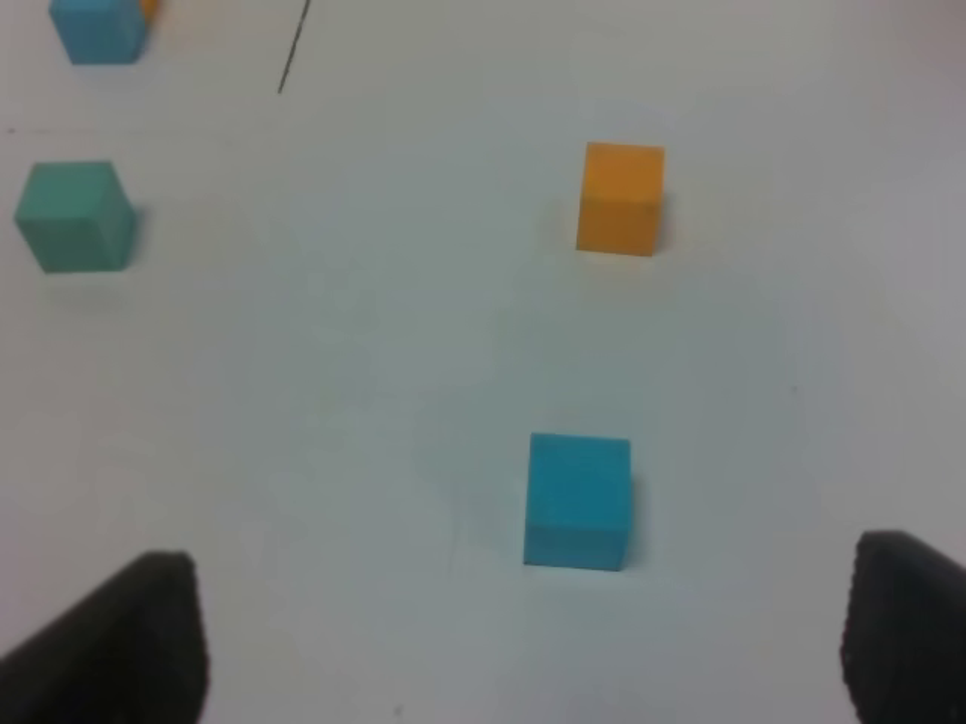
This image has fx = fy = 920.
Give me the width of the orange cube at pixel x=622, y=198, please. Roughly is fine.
~4 centimeters
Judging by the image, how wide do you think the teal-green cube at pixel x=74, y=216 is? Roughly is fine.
~6 centimeters
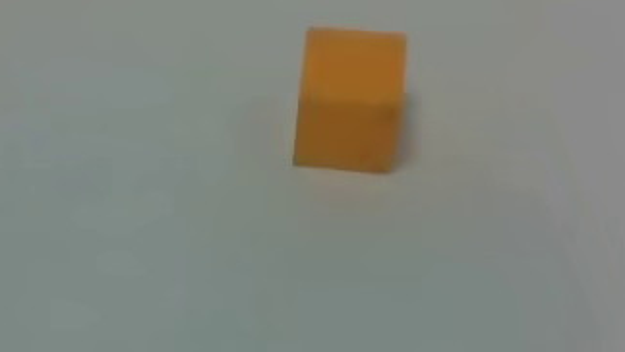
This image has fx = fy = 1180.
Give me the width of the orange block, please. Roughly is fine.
~4 centimeters
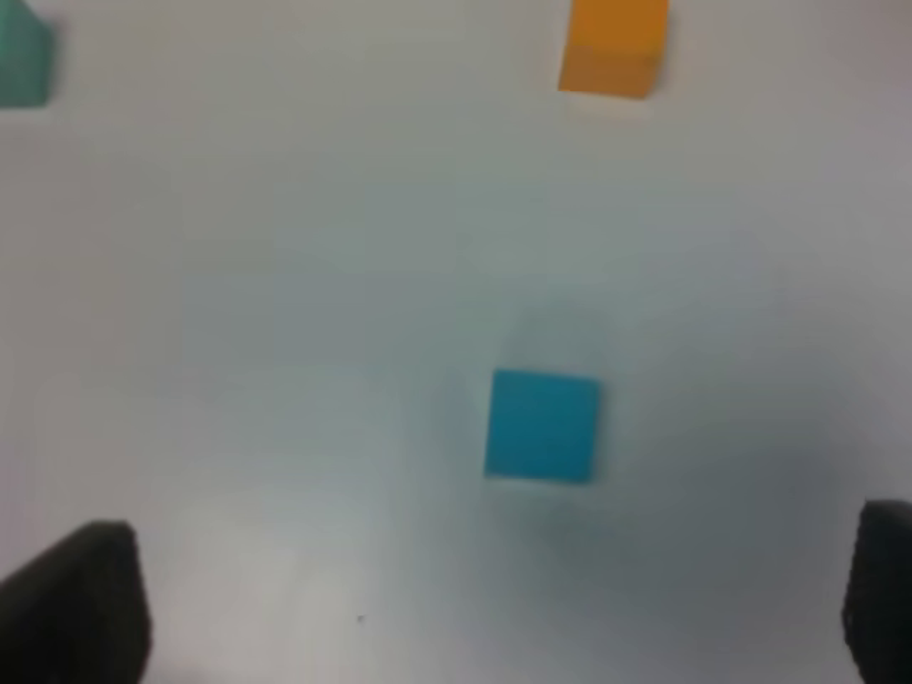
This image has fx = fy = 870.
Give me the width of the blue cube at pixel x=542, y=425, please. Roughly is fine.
~4 centimeters
